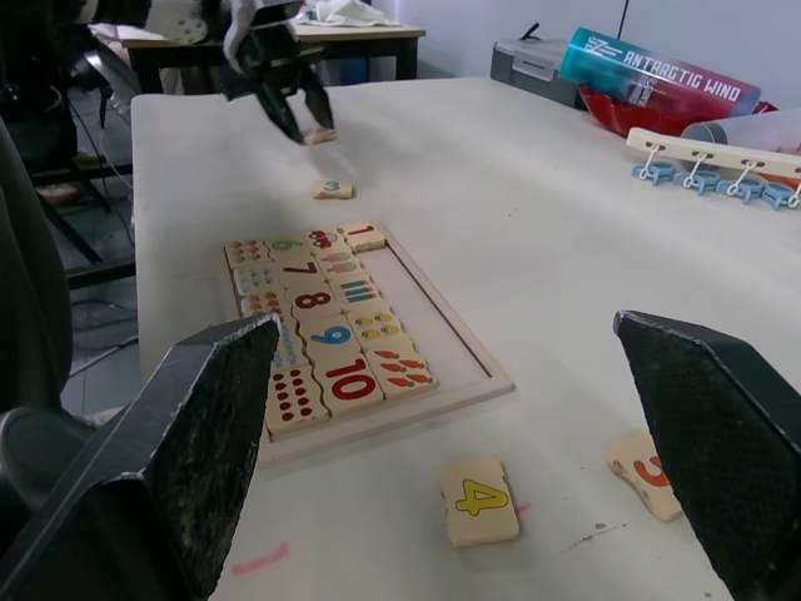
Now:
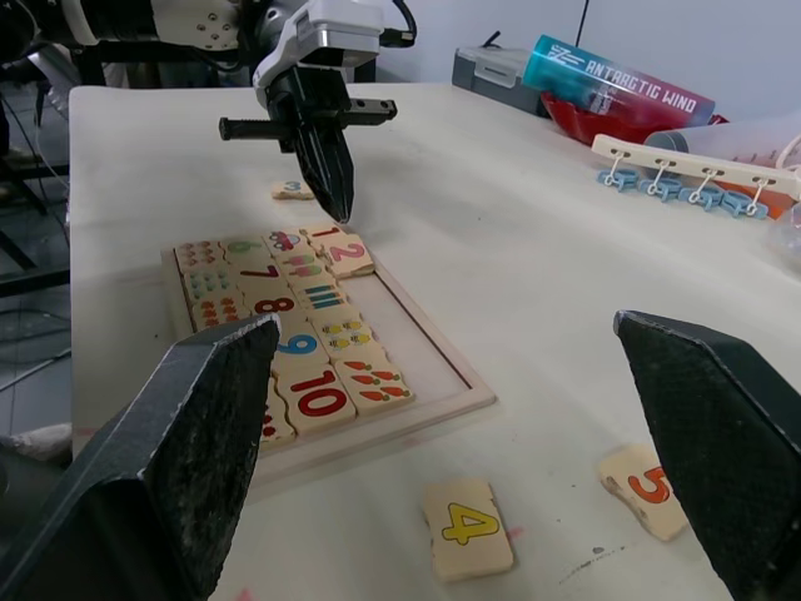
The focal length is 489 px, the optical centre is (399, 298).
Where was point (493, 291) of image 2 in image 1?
[518, 285]
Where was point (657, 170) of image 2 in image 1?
[694, 163]
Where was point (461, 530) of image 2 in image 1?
[473, 502]
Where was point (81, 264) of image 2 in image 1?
[145, 262]
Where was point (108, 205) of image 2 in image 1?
[166, 208]
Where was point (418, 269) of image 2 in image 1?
[447, 265]
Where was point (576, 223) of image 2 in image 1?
[606, 218]
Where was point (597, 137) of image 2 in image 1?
[632, 130]
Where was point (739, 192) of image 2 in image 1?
[780, 183]
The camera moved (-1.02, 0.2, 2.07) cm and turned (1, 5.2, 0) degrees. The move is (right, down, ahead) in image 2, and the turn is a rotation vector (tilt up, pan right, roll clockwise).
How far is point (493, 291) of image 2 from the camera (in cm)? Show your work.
In image 1: (518, 285)
Lens distortion: small
Without the rotation = (518, 285) rotated by (-1, -5.2, 0) degrees = (472, 294)
Parallax in x = 472 - 493 = -21 px
Pixels from centre = 472 - 399 = 73 px
Depth = (focal length × move right - pixels from centre × move ahead) / parallax = (489 × (-1.02) - 73 × 2.07) / (-21) = (-498.78 - 151.11) / (-21) = -649.89 / (-21) = 30.9 cm
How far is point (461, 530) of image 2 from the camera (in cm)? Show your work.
In image 1: (473, 502)
Lens distortion: small
Without the rotation = (473, 502) rotated by (-1, -5.2, 0) degrees = (428, 510)
Parallax in x = 428 - 461 = -33 px
Pixels from centre = 428 - 399 = 29 px
Depth = (focal length × move right - pixels from centre × move ahead) / parallax = (489 × (-1.02) - 29 × 2.07) / (-33) = (-498.78 - 60.03) / (-33) = -558.81 / (-33) = 16.9 cm
